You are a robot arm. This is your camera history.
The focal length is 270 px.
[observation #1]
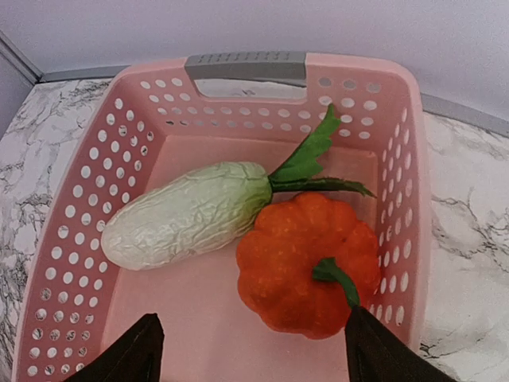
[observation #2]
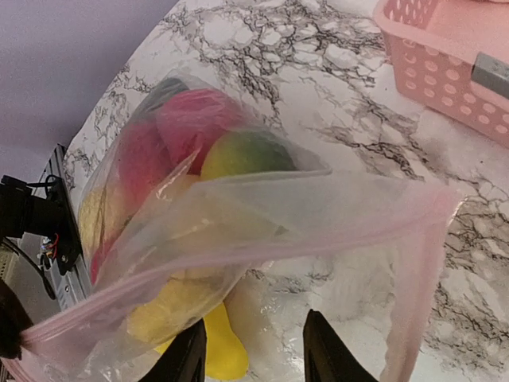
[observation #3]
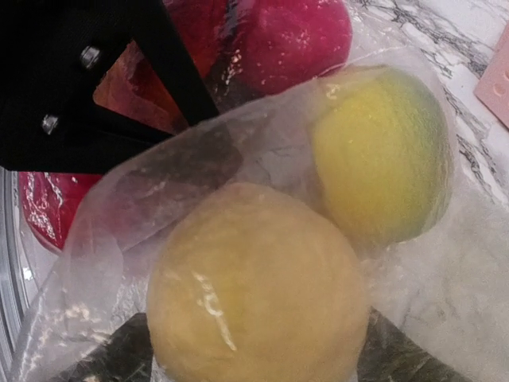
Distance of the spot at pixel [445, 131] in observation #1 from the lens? 19.5 cm.
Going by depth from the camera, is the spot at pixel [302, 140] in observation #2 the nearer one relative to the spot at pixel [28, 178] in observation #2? Yes.
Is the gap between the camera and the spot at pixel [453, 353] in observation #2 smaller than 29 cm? Yes.
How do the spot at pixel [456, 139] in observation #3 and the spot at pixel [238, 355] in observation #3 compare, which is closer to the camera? The spot at pixel [238, 355] in observation #3.
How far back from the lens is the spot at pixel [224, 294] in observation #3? 7.3 cm.
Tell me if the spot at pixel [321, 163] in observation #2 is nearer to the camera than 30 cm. Yes.
